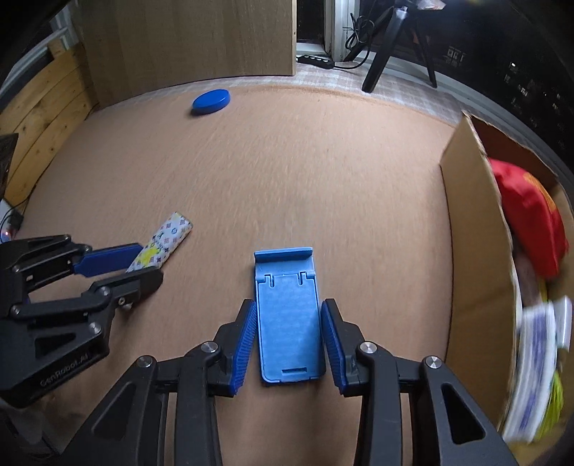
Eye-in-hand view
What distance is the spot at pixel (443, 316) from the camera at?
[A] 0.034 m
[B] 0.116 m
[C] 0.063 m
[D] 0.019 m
[B]
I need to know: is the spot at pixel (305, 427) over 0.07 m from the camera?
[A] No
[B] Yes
[B]
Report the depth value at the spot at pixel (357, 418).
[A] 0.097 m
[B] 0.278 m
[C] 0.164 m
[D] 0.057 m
[A]
